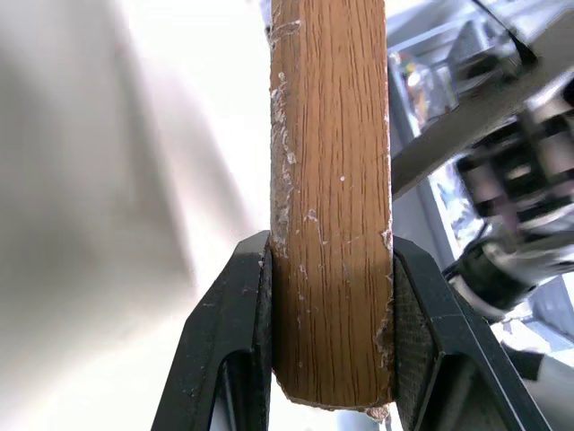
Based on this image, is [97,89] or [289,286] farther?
[97,89]

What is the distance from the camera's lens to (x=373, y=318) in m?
0.07

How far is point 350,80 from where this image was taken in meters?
0.08

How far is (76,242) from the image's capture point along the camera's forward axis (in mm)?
118

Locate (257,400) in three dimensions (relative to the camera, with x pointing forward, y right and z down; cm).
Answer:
(6.4, -0.5, 3.4)

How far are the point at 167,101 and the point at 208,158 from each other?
0.160ft

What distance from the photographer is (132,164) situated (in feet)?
0.53

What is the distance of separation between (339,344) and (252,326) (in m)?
0.02

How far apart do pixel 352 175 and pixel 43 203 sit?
9.7 centimetres

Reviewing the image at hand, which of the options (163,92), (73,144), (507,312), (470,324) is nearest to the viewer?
(470,324)

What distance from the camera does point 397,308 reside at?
7.3 cm

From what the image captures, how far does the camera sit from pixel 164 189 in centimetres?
17.9

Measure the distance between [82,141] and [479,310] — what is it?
0.33 m

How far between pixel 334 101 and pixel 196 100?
195 mm

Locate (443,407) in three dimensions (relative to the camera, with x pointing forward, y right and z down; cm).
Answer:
(6.0, 2.7, 3.3)

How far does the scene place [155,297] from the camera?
0.481 ft

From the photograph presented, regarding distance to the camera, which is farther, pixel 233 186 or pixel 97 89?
pixel 233 186

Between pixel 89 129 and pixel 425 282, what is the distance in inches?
5.39

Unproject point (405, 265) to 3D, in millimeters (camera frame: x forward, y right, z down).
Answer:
(72, 24, 10)

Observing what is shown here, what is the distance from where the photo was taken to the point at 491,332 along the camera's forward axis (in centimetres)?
6.0

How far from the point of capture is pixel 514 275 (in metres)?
0.28

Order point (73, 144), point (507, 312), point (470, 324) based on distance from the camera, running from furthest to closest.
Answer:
point (507, 312), point (73, 144), point (470, 324)

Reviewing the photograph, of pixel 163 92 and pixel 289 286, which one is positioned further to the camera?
pixel 163 92
